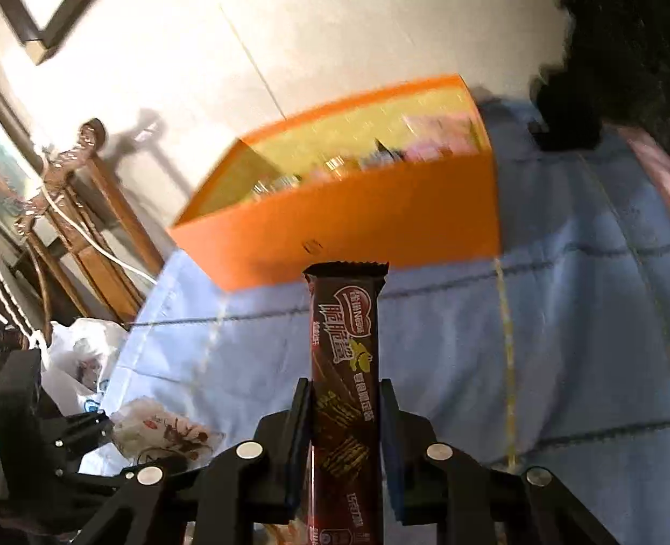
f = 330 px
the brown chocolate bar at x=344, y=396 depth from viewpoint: 10.4 cm.
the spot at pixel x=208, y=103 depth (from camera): 48.2 cm.
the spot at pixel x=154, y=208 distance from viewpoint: 72.2 cm.
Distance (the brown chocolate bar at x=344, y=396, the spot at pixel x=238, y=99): 51.2 cm.
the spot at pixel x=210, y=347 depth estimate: 35.2 cm.
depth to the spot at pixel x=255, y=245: 31.5 cm.
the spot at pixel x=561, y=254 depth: 24.1 cm.
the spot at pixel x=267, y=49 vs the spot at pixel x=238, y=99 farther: The spot at pixel x=238, y=99.
